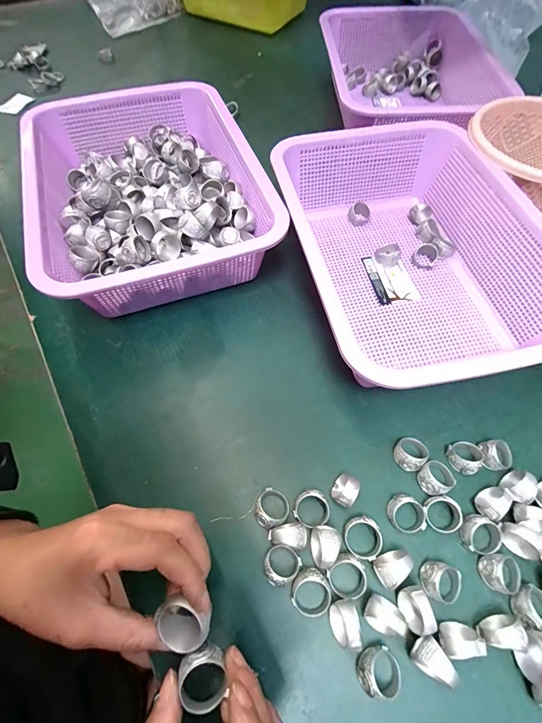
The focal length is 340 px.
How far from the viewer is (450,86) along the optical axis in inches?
20.82

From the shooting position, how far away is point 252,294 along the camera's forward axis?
368mm

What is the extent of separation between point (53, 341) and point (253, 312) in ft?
0.660

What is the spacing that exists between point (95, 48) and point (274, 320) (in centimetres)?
65.0

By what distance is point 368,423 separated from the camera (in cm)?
30.0

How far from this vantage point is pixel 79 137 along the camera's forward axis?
409mm

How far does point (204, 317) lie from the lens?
353 millimetres

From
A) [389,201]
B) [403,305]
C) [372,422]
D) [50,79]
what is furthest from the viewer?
[50,79]

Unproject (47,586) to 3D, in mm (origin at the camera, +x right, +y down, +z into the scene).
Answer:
(-106, 107, 162)

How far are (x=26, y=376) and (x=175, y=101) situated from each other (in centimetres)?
96.1

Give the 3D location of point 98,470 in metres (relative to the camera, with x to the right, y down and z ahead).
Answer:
(-0.140, 0.089, 0.275)

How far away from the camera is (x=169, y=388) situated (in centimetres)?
31.8

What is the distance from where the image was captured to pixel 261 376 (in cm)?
32.2

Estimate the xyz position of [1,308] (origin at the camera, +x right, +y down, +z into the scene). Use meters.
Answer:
(-0.917, -0.182, 1.152)

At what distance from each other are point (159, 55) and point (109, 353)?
0.699 m

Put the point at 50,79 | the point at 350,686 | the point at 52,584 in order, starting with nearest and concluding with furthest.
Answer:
1. the point at 52,584
2. the point at 350,686
3. the point at 50,79

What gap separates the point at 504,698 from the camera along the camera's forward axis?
0.210 meters

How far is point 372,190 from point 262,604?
446 mm

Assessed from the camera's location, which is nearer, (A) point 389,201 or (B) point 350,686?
(B) point 350,686

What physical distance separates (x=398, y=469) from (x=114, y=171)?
1.355ft

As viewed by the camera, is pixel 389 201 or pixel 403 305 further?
pixel 389 201

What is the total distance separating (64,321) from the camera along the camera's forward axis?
0.346 meters
